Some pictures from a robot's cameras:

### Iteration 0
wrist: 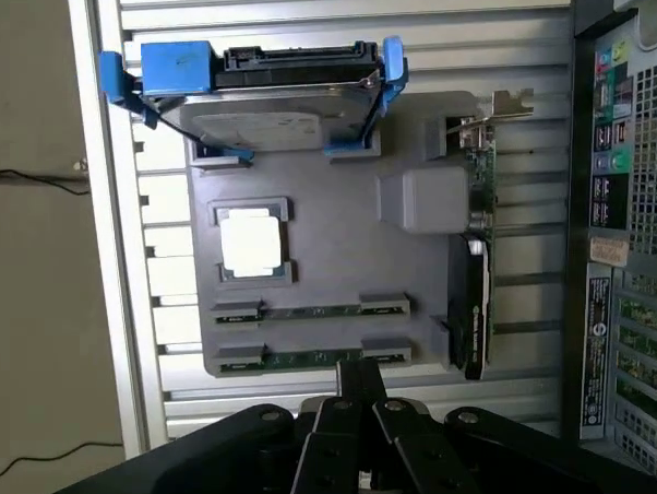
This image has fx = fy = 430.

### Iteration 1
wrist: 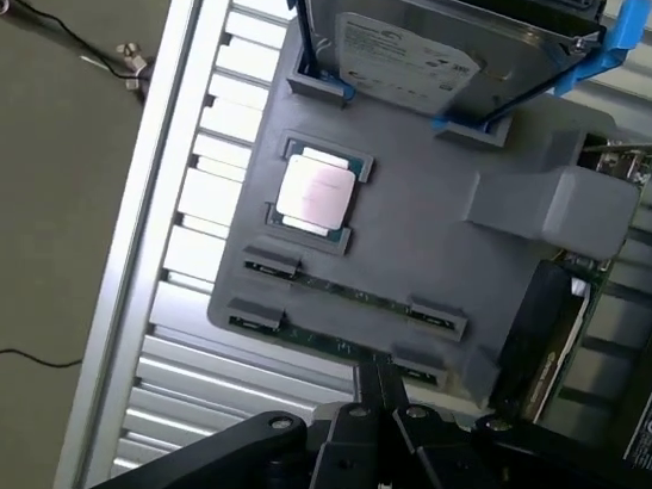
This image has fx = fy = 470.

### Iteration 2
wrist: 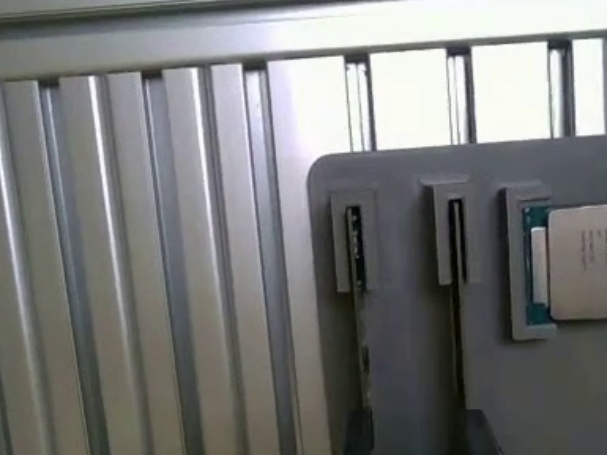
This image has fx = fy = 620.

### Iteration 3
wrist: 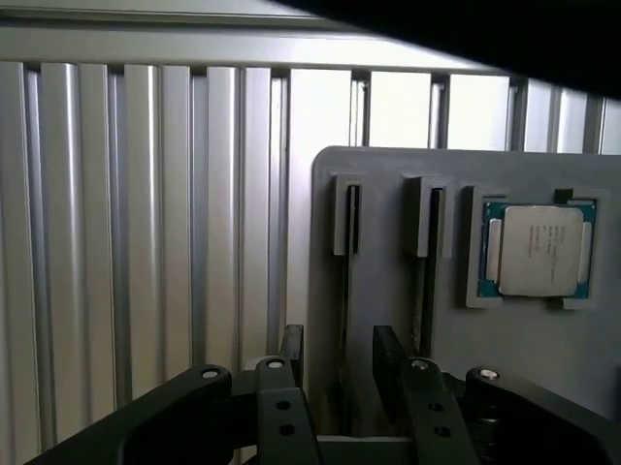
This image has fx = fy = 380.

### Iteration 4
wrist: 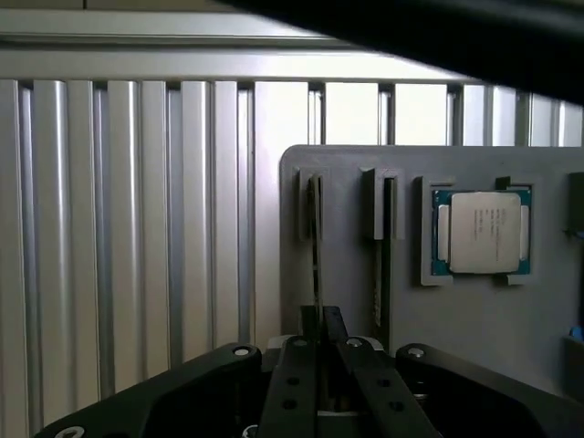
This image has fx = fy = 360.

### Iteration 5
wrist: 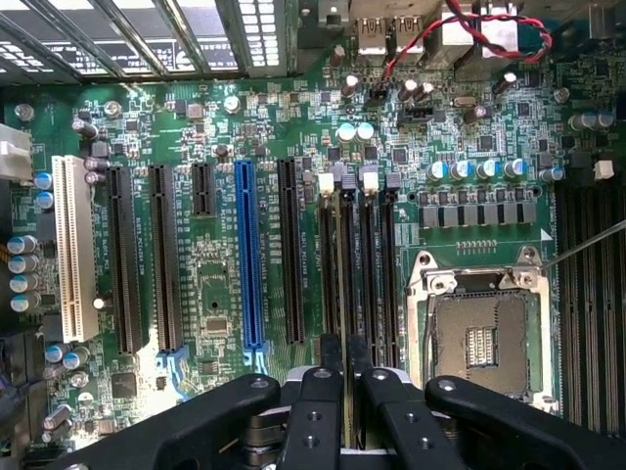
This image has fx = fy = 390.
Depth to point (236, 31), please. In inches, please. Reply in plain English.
I'd say 5.9 inches.

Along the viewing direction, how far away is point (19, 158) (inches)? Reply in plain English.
Around 7.0 inches.

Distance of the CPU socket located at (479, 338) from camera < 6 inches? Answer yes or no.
No

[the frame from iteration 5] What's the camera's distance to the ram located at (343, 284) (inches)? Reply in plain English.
It's roughly 7.6 inches from the lens.

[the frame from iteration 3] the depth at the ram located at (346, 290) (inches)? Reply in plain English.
I'd say 7.1 inches.

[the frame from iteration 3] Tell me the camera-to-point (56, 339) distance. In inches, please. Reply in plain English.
I'd estimate 7.8 inches.

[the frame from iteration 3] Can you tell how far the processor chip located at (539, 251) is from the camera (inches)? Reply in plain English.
It's about 6.9 inches away.

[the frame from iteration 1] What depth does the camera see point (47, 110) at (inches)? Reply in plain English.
Depth: 43.9 inches.

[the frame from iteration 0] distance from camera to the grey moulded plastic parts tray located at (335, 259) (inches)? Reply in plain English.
12.9 inches or so.

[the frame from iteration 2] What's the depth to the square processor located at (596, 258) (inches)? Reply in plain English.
Approximately 8.6 inches.

